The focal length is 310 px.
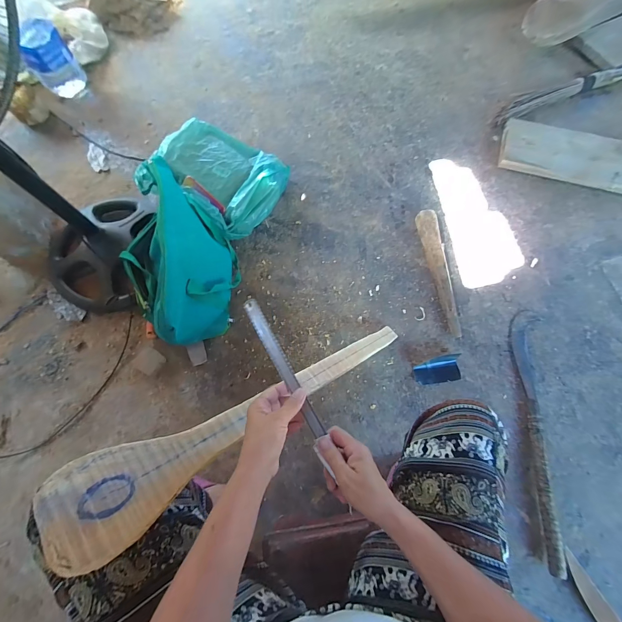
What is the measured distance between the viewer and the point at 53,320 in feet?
2.951

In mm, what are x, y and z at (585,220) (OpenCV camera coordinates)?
(941, -311, 1047)

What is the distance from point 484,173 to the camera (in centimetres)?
112.9

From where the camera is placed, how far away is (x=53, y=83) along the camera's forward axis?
1156 millimetres

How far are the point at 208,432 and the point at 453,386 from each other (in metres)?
0.669

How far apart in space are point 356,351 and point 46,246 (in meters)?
1.012

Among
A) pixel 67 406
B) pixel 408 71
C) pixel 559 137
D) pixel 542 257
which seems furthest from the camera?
pixel 408 71

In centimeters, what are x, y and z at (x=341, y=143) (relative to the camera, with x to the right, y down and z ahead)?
(11.4, -62.6, 114.3)

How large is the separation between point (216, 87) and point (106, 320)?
39.82 inches

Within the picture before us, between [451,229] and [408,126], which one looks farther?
[408,126]

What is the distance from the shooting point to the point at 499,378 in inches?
33.86

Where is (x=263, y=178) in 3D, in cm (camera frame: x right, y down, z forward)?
(-14.6, -40.7, 93.9)

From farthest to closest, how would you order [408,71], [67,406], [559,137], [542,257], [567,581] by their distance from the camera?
[408,71]
[559,137]
[542,257]
[67,406]
[567,581]

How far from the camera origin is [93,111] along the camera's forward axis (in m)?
1.197

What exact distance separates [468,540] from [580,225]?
112.9 cm

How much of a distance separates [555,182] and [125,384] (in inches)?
59.86

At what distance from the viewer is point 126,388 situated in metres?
0.838

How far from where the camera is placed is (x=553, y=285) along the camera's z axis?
37.61 inches

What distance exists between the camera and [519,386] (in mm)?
844

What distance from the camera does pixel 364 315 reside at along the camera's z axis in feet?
2.990

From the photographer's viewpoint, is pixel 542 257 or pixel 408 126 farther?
pixel 408 126

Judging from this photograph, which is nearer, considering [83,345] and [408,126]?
[83,345]

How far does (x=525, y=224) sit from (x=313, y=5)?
56.76 inches
